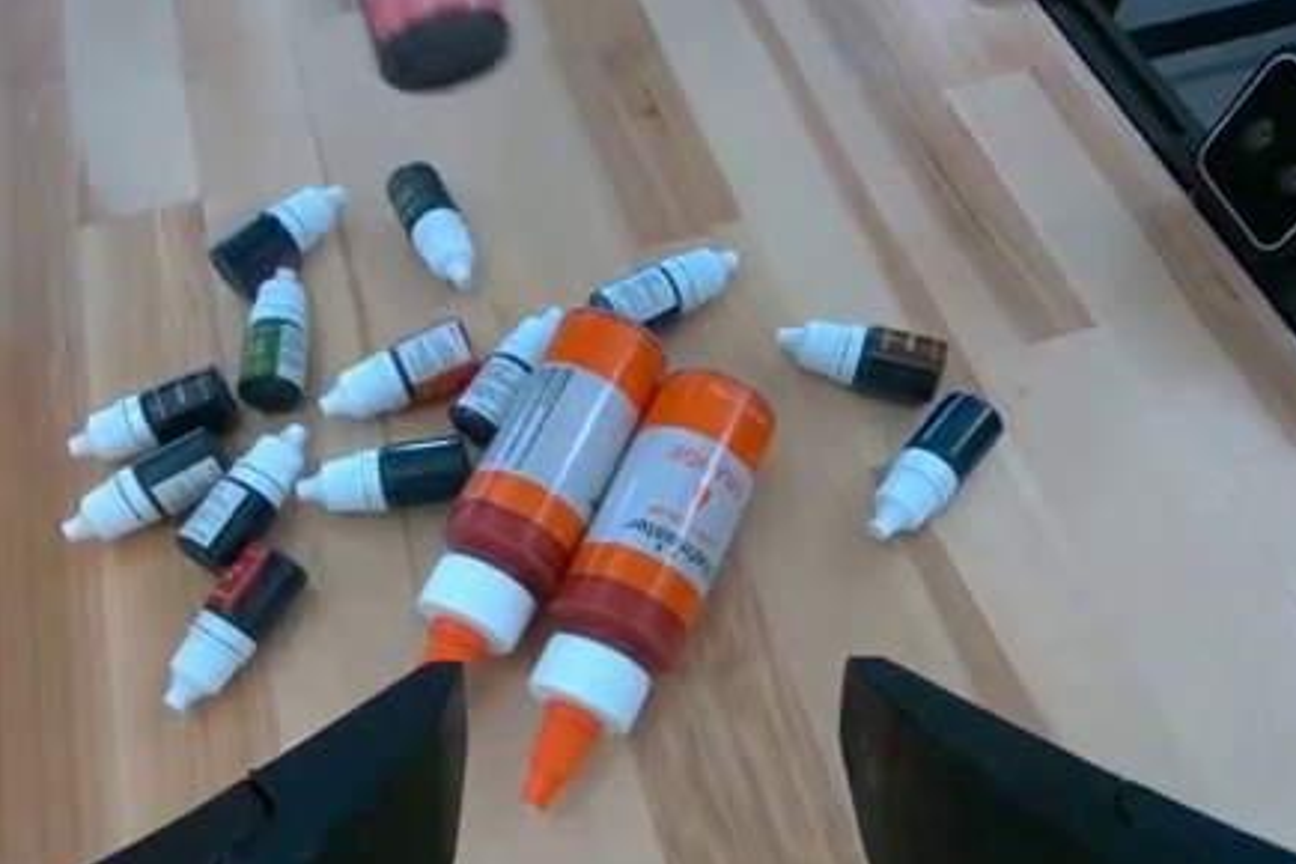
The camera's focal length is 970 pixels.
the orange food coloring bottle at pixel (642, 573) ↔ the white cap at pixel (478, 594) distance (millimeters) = 40
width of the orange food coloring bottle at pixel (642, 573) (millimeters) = 32
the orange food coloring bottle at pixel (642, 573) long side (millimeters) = 119
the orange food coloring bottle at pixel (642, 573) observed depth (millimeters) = 232
